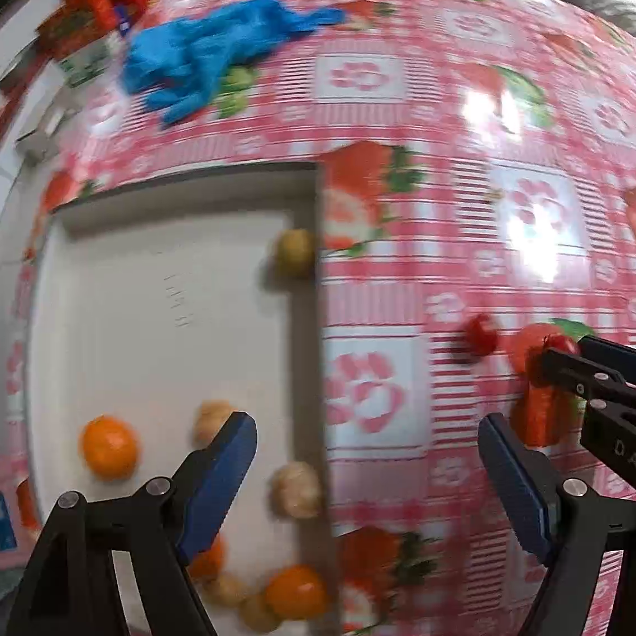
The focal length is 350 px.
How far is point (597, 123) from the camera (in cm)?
23.5
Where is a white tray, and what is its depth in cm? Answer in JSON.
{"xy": [162, 309], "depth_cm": 18.6}
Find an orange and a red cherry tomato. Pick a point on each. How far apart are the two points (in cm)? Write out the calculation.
Orange: at (110, 448), depth ≈ 14.2 cm
Red cherry tomato: at (482, 337), depth ≈ 17.8 cm
Gap across the image ≈ 21.3 cm
Depth gap = 17.8 - 14.2 = 3.6 cm
Total distance = √(gap across the image² + depth gap²) = √(21.3² + 3.6²) = 21.6 cm
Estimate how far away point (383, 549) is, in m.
0.17
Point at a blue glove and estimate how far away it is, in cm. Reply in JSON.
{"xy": [184, 55], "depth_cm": 21.1}
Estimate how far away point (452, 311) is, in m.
0.20
